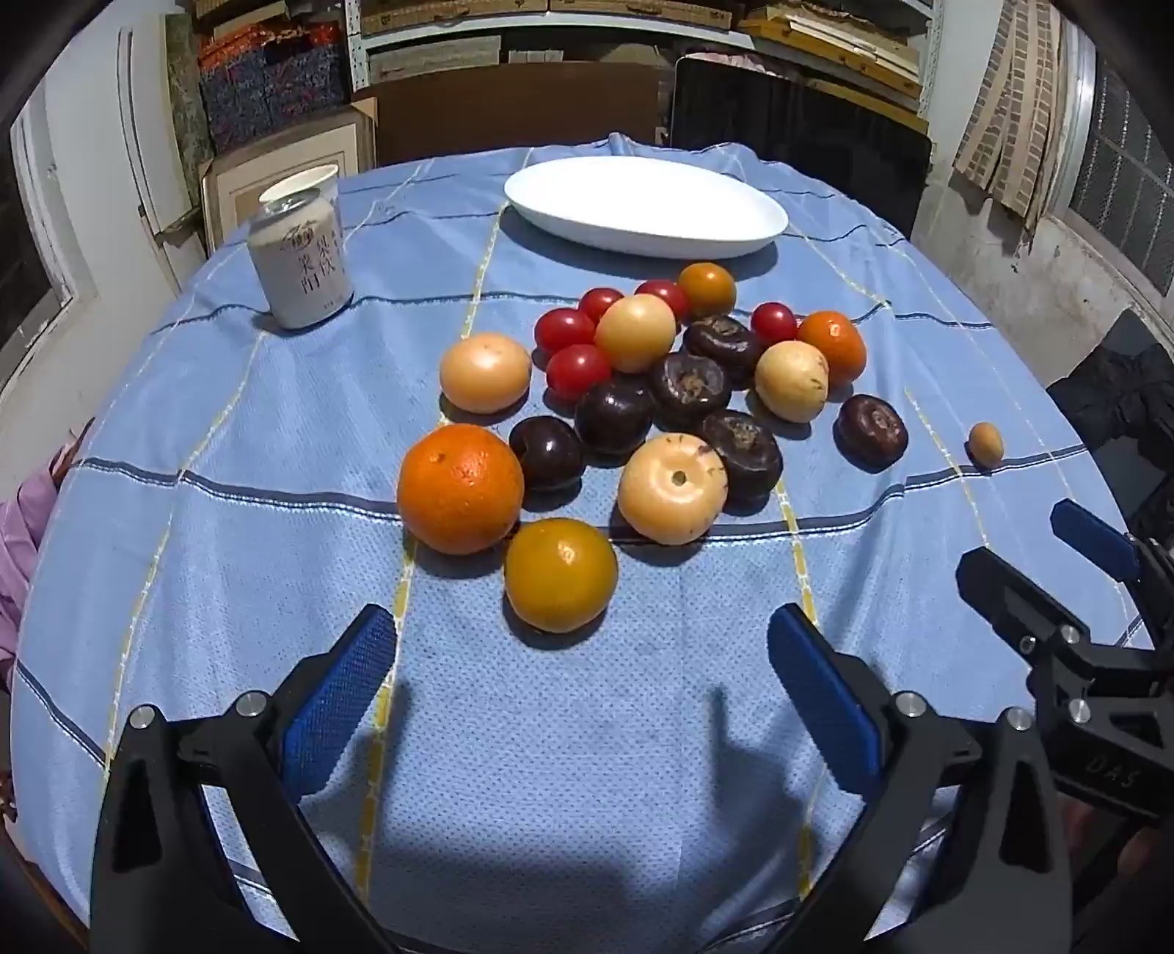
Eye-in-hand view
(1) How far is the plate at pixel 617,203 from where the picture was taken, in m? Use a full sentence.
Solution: The plate at pixel 617,203 sits 0.379 meters from the camera.
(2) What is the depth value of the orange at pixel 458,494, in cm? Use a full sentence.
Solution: The distance between the lens and the orange at pixel 458,494 is 14.2 centimeters.
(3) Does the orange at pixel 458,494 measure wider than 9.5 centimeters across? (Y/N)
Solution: N.
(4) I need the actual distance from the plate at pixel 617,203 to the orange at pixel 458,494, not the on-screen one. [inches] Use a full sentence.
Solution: The estimated distance from the orange at pixel 458,494 to the plate at pixel 617,203 is 14.7 inches.
